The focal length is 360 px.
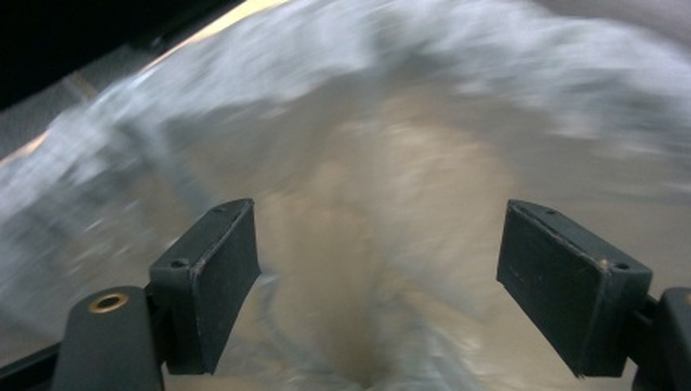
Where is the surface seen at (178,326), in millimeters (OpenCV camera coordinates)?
(-34, 27, 72)

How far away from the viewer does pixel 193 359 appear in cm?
7.4

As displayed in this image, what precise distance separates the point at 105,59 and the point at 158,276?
1.433 meters

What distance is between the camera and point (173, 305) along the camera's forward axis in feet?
0.232

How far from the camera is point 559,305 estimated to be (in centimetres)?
8.4

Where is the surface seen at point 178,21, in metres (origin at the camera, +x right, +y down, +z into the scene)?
(-0.592, -0.618, 1.251)

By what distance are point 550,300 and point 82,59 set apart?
1390 millimetres

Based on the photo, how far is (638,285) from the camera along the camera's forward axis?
6.9cm

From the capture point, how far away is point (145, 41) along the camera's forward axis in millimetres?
1207

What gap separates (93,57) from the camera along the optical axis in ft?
3.624

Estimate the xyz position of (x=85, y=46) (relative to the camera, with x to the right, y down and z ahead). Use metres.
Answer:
(-0.785, -0.452, 1.063)

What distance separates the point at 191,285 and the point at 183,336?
0.012m

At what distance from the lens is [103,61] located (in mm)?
1179

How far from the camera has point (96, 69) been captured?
1.185 metres

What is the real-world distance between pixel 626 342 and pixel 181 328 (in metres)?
0.091

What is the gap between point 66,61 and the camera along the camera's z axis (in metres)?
1.049
